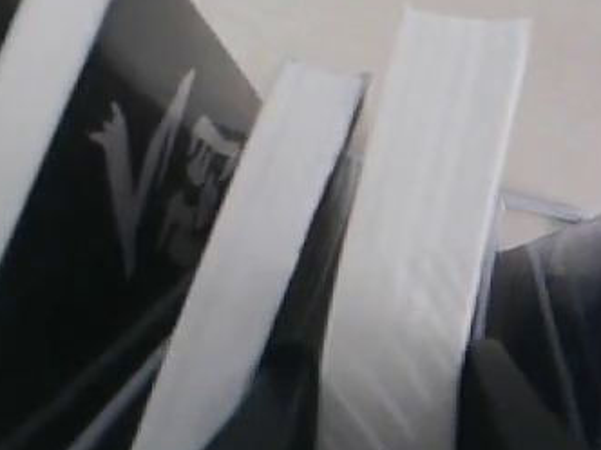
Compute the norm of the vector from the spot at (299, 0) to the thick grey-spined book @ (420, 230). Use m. 0.241 m
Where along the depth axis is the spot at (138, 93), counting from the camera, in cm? 14.8 cm
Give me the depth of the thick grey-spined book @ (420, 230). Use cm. 11.0 cm
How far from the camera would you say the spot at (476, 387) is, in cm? 9.9 cm
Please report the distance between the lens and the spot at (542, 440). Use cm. 8.4 cm
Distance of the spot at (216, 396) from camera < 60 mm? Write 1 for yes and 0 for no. 0
